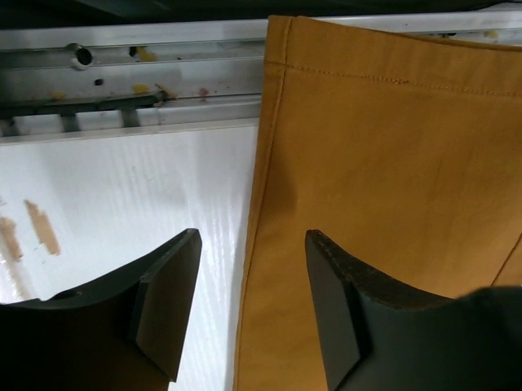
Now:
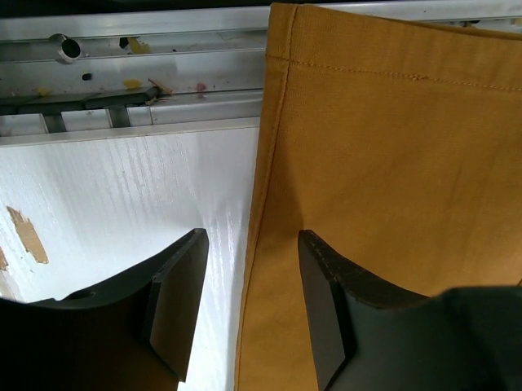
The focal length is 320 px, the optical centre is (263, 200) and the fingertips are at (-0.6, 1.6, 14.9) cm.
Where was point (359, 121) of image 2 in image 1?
[348, 120]
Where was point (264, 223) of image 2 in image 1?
[263, 214]
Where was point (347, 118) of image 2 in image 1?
[337, 117]
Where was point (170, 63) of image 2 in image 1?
[176, 70]
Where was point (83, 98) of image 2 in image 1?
[96, 100]
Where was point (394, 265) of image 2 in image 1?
[383, 254]
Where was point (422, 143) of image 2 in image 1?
[407, 141]
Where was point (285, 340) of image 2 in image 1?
[283, 327]
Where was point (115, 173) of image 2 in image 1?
[126, 169]
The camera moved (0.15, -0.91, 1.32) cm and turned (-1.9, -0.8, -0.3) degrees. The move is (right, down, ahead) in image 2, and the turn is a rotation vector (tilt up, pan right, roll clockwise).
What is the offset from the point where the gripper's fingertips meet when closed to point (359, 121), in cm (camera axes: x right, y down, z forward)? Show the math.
Match in image 1: (348, 120)
Lens distortion: small
Corrected for the turn = (348, 120) rotated by (1.9, 0.8, 0.3) degrees = (354, 109)
Disparity in y = 109 - 121 = -12 px
Pixels from centre = 109 - 200 = -91 px
Depth = (focal length * move down - pixels from centre * move ahead) / disparity = (320 * (-0.91) - (-91) * 1.32) / (-12) = (-291.2 - (-120.12)) / (-12) = -171.08 / (-12) = 14.3 cm
Right of the camera = (x - centre x) * depth / focal length = (359 - 263) * 14.3 / 320 = 4.3 cm
Down from the camera = (y - centre y) * depth / focal length = (121 - 200) * 14.3 / 320 = -3.5 cm
Offset = (right, down, depth) - fingertips = (4.3, -3.5, 14.3) - (-0.6, 1.6, 14.9) = (4.9, -5.1, -0.6) cm
Is that point where the fingertips would close? no
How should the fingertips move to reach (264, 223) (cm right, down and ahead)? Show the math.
Match in image 1: (263, 214)
Lens distortion: small
Corrected for the turn = (263, 214) rotated by (1.9, 0.8, 0.3) degrees = (267, 203)
Disparity in y = 203 - 223 = -20 px
Pixels from centre = 203 - 200 = 3 px
Depth = (focal length * move down - pixels from centre * move ahead) / disparity = (320 * (-0.91) - 3 * 1.32) / (-20) = (-291.2 - 3.96) / (-20) = -295.16 / (-20) = 14.8 cm
Right of the camera = (x - centre x) * depth / focal length = (264 - 263) * 14.8 / 320 = 0.0 cm
Down from the camera = (y - centre y) * depth / focal length = (223 - 200) * 14.8 / 320 = 1.1 cm
Offset = (right, down, depth) - fingertips = (0.0, 1.1, 14.8) - (-0.6, 1.6, 14.9) = (0.6, -0.5, -0.1) cm
Is that point where the fingertips would close? yes
